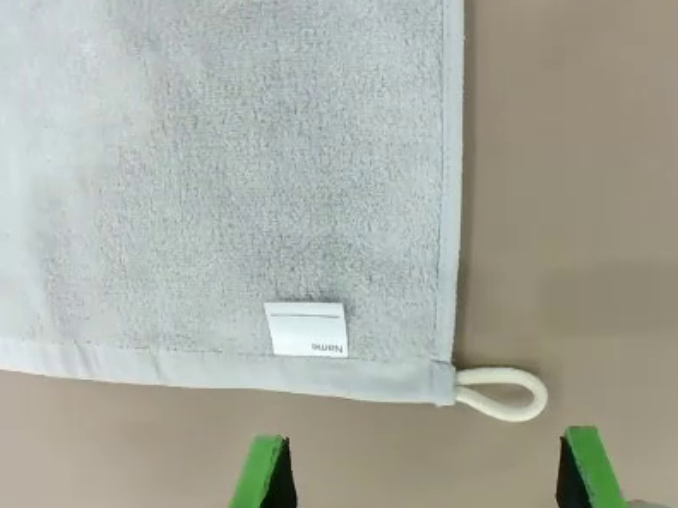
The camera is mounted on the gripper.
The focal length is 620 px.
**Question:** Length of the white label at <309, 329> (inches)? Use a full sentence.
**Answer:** The estimate for the length of the white label at <309, 329> is 1.2 in.

